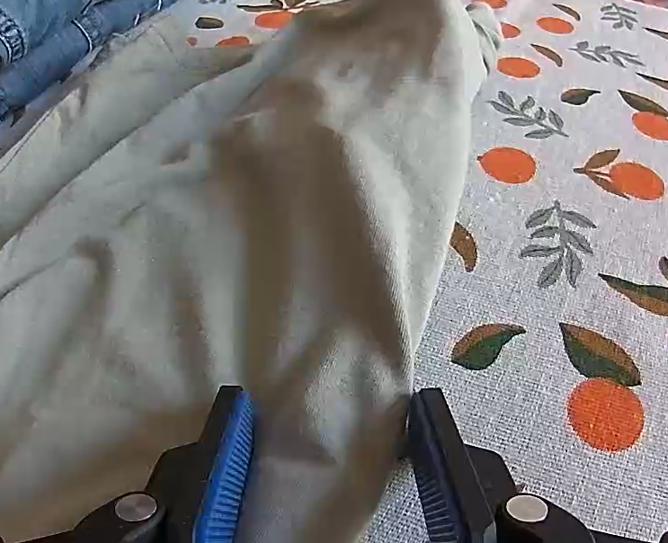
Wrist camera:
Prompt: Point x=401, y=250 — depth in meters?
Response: Point x=401, y=250 appears at a camera distance of 0.143 m.

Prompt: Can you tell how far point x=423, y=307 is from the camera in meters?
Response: Measured from the camera, point x=423, y=307 is 0.138 m away.

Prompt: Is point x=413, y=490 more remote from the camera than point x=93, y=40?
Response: No

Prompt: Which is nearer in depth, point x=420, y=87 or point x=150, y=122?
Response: Comparing point x=420, y=87 with point x=150, y=122, the nearer to the camera is point x=420, y=87.

